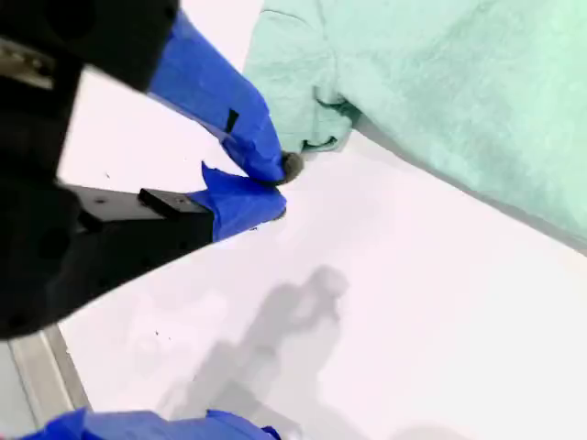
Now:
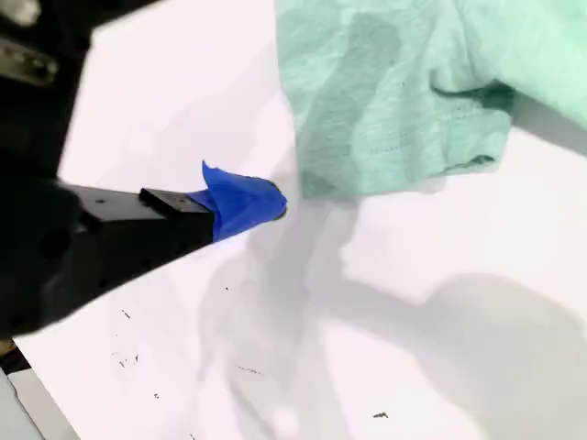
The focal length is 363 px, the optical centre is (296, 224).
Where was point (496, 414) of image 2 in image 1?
[311, 222]
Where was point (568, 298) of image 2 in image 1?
[358, 161]
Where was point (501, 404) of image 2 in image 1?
[315, 216]
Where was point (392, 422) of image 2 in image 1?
[259, 233]
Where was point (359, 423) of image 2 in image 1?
[242, 236]
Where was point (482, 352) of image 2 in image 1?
[315, 190]
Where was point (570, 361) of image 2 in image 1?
[350, 191]
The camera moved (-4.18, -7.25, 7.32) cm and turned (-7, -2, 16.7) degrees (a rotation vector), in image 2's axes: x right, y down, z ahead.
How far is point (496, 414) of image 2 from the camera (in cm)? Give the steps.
Same point in image 1: (311, 222)
Lens distortion: small
Corrected for the turn = (311, 222) rotated by (7, 2, -16.7) degrees = (316, 172)
Disparity in y = 172 − 414 = -242 px
Pixels from centre = 172 − 224 = -52 px
Depth = (focal length × move down − pixels from centre × move ahead) ÷ disparity = (363 × (-7.25) − (-52) × 7.32) ÷ (-242) = (-2631.75 − (-380.64)) ÷ (-242) = -2251.11 ÷ (-242) = 9.3 cm
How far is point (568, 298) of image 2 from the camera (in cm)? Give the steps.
Same point in image 1: (358, 161)
Lens distortion: small
Corrected for the turn = (358, 161) rotated by (7, 2, -16.7) degrees = (345, 96)
Disparity in x = 345 − 568 = -223 px
Pixels from centre = 345 − 296 = 49 px
Depth = (focal length × move right − pixels from centre × move ahead) ÷ disparity = (363 × (-4.18) − 49 × 7.32) ÷ (-223) = (-1517.34 − 358.68) ÷ (-223) = -1876.02 ÷ (-223) = 8.4 cm
